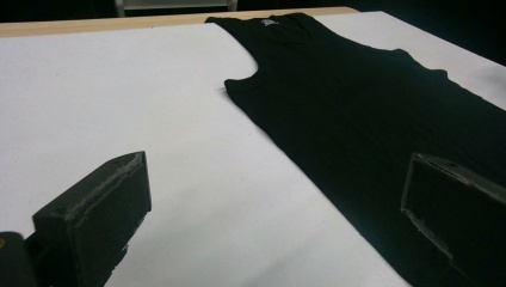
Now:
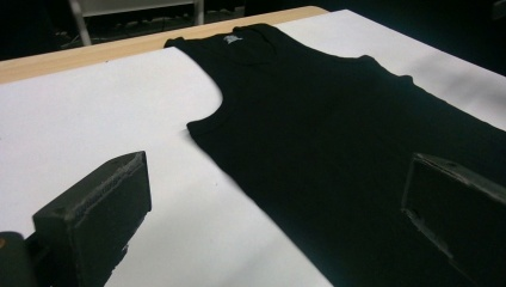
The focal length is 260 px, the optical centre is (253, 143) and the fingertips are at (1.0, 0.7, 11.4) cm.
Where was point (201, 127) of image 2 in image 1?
[237, 86]
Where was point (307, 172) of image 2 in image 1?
[337, 135]
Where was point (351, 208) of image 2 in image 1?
[380, 171]
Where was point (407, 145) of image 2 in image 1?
[438, 127]
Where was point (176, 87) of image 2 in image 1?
[215, 54]
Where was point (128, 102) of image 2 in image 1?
[170, 60]
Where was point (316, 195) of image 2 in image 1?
[346, 155]
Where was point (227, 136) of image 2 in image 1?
[261, 97]
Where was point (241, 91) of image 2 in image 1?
[276, 63]
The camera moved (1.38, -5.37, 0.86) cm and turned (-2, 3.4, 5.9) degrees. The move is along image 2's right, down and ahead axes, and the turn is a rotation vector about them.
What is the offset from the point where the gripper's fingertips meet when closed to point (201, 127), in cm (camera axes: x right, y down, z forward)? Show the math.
In image 1: (237, 86)
Lens distortion: small
Without the rotation = (237, 86) rotated by (2, -3.4, -5.9) degrees = (215, 79)
Shift in y = 79 - 127 = -48 px
Pixels from centre = 79 - 143 = -64 px
Depth = (focal length × move down - pixels from centre × move ahead) / shift = (260 × (-5.37) - (-64) × 0.86) / (-48) = (-1396.2 - (-55.04)) / (-48) = -1341.16 / (-48) = 27.9 cm
Right of the camera = (x - centre x) × depth / focal length = (201 - 253) × 27.9 / 260 = -5.6 cm
Down from the camera = (y - centre y) × depth / focal length = (127 - 143) × 27.9 / 260 = -1.7 cm
From the fingertips = (right, down, depth) - fingertips = (-5.6, -1.7, 27.9) - (1.0, 0.7, 11.4) = (-6.6, -2.4, 16.5) cm
Between the fingers? no
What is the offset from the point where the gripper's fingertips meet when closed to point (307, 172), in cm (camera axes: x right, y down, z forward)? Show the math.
In image 1: (337, 135)
Lens distortion: small
Without the rotation = (337, 135) rotated by (2, -3.4, -5.9) degrees = (319, 118)
Shift in y = 118 - 172 = -54 px
Pixels from centre = 118 - 143 = -25 px
Depth = (focal length × move down - pixels from centre × move ahead) / shift = (260 × (-5.37) - (-25) × 0.86) / (-54) = (-1396.2 - (-21.5)) / (-54) = -1374.7 / (-54) = 25.5 cm
Right of the camera = (x - centre x) × depth / focal length = (307 - 253) × 25.5 / 260 = 5.3 cm
Down from the camera = (y - centre y) × depth / focal length = (172 - 143) × 25.5 / 260 = 2.8 cm
From the fingertips = (right, down, depth) - fingertips = (5.3, 2.8, 25.5) - (1.0, 0.7, 11.4) = (4.3, 2.1, 14.1) cm
Between the fingers? no
